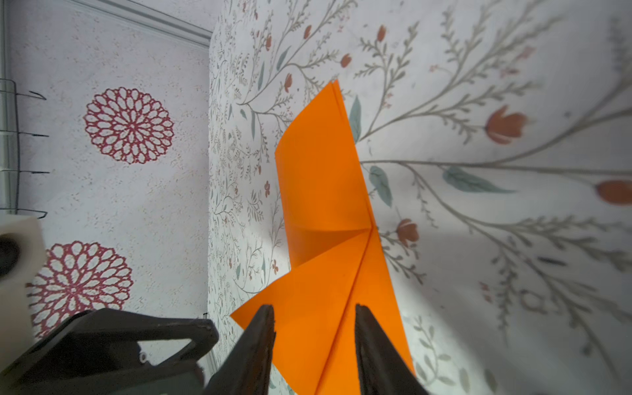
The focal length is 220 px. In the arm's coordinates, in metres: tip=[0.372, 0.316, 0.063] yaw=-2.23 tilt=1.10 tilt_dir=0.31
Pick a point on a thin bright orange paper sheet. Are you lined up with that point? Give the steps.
Thin bright orange paper sheet: pixel (339, 276)
Spot straight below the gripper: (380, 296)
Offset right in the image ≈ -0.026 m
Offset up in the image ≈ 0.005 m
Image right, in the arm's axes = (cos(yaw), sin(yaw)) = (cos(-2.23), sin(-2.23)) = (-0.612, -0.790)
Image up, in the arm's axes = (-sin(yaw), cos(yaw)) = (0.790, -0.612)
Move = offset right × image right + offset up × image up = -0.026 × (-0.612, -0.790) + 0.005 × (0.790, -0.612) = (0.020, 0.017) m
Goal = tip + move = (0.372, 0.316) + (0.020, 0.017) = (0.392, 0.333) m
Length of the move = √(0.020² + 0.017²) = 0.026 m
Lined up (within 0.02 m)? 0.026 ≥ 0.02, so no
